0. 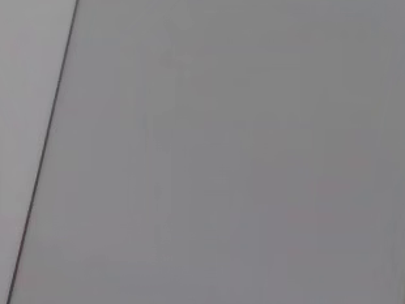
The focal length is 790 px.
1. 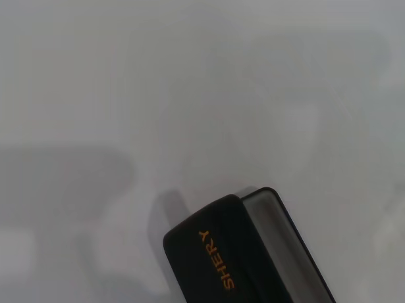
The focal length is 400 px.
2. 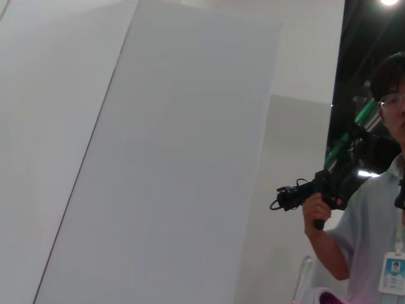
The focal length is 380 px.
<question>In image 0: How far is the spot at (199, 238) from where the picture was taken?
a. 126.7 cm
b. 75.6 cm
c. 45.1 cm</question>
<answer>b. 75.6 cm</answer>
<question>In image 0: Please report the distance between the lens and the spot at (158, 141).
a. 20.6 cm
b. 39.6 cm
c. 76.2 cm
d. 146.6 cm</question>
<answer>c. 76.2 cm</answer>
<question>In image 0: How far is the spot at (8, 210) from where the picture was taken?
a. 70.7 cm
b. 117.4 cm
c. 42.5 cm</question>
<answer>a. 70.7 cm</answer>
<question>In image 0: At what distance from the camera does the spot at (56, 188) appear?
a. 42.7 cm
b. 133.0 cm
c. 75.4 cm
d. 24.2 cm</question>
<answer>c. 75.4 cm</answer>
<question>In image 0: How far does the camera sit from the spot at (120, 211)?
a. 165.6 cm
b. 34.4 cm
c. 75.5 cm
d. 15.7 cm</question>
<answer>c. 75.5 cm</answer>
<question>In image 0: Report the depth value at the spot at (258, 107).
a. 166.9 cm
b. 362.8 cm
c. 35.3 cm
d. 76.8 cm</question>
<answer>d. 76.8 cm</answer>
